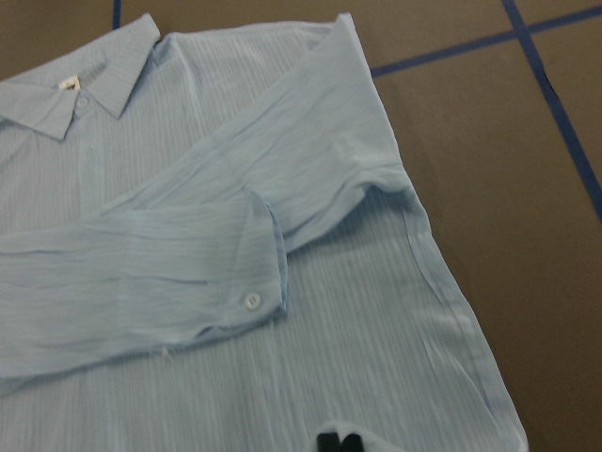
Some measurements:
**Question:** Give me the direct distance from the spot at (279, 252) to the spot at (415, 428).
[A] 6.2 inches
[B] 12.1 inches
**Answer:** A

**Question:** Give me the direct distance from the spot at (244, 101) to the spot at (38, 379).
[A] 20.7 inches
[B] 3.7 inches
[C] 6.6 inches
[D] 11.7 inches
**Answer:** D

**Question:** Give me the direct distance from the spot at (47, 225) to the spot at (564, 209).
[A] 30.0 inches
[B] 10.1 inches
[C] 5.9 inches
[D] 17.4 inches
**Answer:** D

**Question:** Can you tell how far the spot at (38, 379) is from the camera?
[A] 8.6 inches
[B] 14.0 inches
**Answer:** B

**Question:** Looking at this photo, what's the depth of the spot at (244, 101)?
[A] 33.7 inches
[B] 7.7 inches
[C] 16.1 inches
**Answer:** C

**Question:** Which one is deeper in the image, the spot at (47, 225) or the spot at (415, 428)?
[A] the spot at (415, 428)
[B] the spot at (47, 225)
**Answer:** B

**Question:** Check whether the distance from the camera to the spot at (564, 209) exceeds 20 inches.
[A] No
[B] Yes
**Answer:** A

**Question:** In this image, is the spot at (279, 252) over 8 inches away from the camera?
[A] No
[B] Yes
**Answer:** B

